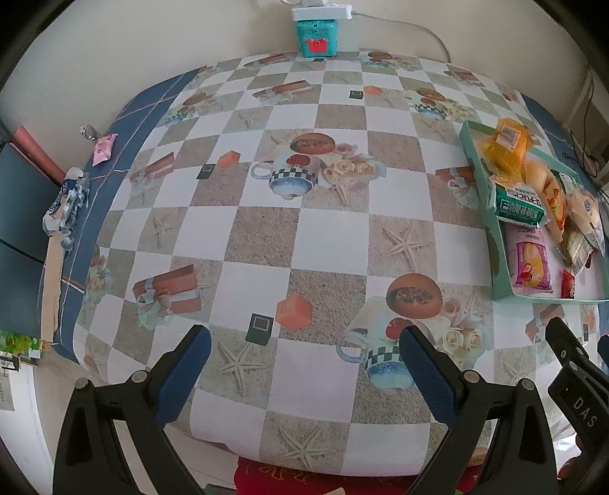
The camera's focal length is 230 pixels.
farther object (the surface at (167, 296) | the surface at (242, 85)): The surface at (242, 85)
farther object (the surface at (199, 334) | the surface at (273, 366)): The surface at (273, 366)
farther from lens, the surface at (372, 391) or the surface at (184, 275): The surface at (184, 275)
real distance the surface at (346, 62) to the surface at (167, 296): 492 millimetres
